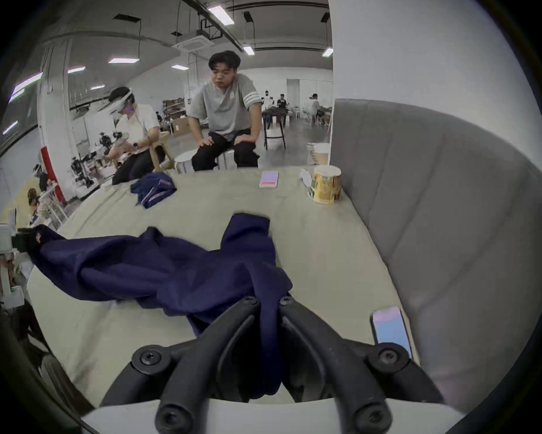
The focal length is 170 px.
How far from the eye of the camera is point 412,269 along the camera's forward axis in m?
0.244

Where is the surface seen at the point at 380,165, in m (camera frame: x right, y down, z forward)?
(0.287, -0.136, 0.362)

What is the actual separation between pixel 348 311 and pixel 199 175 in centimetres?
90.1

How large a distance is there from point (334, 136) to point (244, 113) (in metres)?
0.759

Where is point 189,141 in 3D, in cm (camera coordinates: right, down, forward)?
(-272.4, -252.5, 478.5)

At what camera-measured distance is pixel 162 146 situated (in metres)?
1.169

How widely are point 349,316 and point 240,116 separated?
1.321 m

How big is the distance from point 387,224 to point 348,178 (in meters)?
0.289

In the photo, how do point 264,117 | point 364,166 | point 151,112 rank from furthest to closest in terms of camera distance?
point 264,117 → point 151,112 → point 364,166

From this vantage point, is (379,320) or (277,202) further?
(277,202)

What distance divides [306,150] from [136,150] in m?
2.820

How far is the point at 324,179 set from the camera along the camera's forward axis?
1.806 ft

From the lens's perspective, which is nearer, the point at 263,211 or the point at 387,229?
the point at 387,229

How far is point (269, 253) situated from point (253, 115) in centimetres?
101.1

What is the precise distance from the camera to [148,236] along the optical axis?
403mm

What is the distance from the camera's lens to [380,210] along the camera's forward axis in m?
0.380

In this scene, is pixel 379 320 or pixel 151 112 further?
pixel 151 112

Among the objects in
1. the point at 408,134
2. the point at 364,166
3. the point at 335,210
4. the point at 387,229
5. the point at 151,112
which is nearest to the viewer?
the point at 408,134

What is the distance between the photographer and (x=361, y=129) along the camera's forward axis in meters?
0.435

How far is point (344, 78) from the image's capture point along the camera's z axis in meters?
0.685

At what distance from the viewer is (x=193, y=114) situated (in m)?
1.033

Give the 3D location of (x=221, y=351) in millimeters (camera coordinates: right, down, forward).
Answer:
(-20, 55, 51)

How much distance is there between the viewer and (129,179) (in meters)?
1.021
